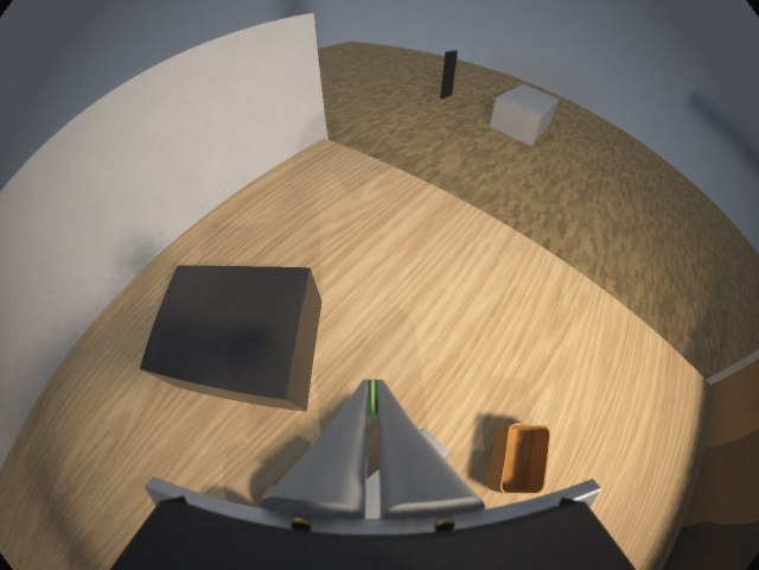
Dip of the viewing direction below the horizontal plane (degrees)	57
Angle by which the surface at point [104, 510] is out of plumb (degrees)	90
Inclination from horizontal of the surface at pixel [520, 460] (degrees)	0
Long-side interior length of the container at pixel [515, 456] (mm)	78
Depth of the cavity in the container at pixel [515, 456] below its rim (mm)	40
